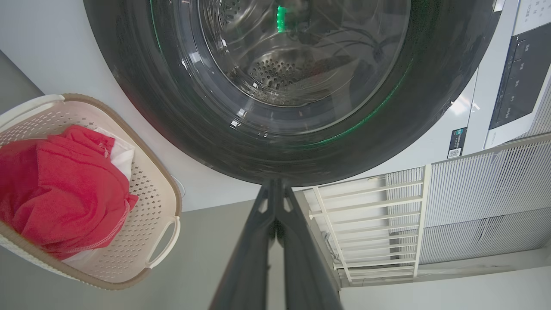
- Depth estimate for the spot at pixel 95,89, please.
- 0.375 m.
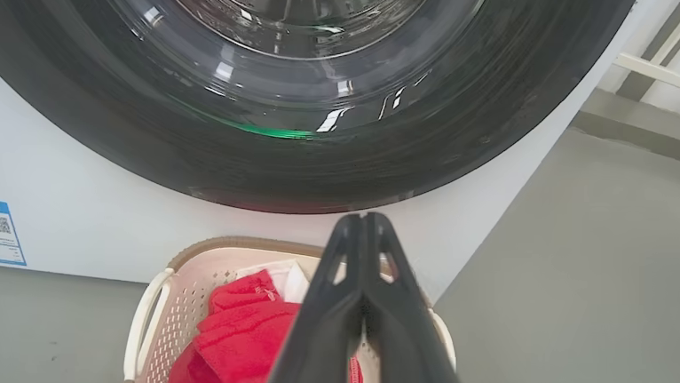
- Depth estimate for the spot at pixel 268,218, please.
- 0.485 m.
